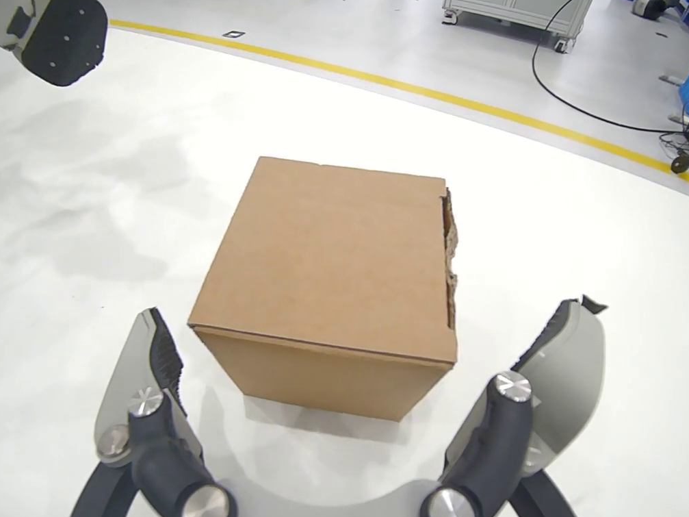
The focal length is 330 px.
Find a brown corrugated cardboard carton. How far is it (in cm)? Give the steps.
Pixel: (324, 302)
Opposite edges: (207, 273), (453, 303)
Span in pixels = √((453 - 207)² + (303 - 273)²) = 248 px
Physical span ≈ 6.9 cm
Distance = focal length × physical span / span in pixels = 330 × 6.9 / 248 = 9.2 cm
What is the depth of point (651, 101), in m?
1.829
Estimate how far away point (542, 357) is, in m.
0.076
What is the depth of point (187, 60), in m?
0.369
